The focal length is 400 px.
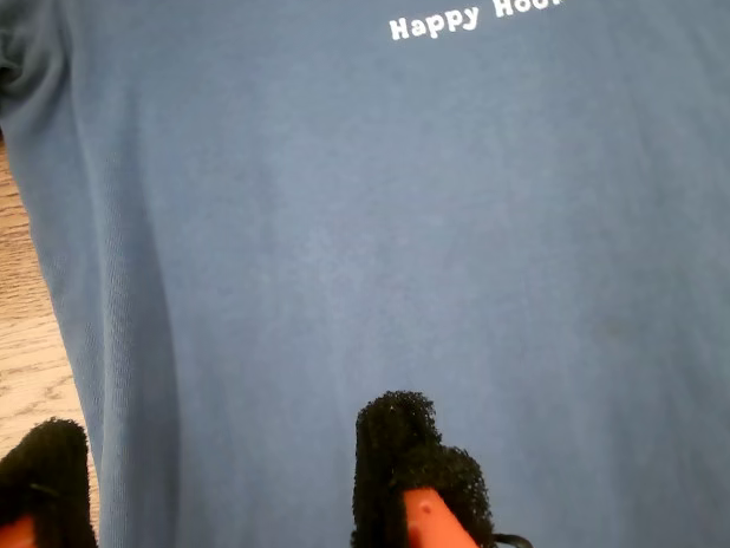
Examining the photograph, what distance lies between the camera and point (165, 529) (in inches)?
7.02

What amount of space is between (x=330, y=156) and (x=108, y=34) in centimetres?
13.2

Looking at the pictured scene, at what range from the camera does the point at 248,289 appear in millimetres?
191

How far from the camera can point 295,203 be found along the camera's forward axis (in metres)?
0.192

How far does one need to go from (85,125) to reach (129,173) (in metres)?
0.033

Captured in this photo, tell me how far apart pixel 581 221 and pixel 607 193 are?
0.017m

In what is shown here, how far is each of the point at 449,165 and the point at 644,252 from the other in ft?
0.306

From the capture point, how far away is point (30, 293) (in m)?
0.188

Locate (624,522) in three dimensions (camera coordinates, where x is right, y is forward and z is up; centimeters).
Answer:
(11.3, 18.2, -10.9)

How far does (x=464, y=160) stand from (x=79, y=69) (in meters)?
0.195

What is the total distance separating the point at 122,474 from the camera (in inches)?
6.83

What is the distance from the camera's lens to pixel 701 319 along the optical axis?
185mm

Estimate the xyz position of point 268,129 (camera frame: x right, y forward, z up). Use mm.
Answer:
(-47, 194, 71)

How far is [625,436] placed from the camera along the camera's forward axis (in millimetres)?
184

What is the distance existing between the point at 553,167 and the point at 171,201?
0.179 m

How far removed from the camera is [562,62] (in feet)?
0.624

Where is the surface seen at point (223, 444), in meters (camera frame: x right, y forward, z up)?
(-0.066, 0.185, -0.080)

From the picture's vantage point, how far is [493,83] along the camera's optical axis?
0.191m
